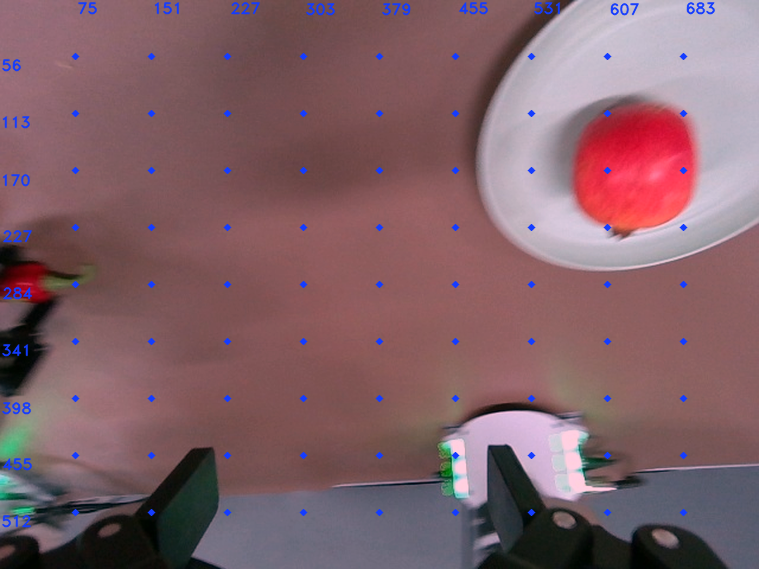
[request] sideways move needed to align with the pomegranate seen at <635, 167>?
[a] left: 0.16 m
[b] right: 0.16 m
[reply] b
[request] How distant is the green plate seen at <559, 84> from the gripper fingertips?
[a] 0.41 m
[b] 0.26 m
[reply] b
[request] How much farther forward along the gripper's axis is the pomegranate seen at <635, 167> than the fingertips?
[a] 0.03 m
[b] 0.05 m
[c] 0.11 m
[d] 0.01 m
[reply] c
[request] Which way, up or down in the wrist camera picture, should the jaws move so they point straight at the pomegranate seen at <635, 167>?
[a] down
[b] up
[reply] b
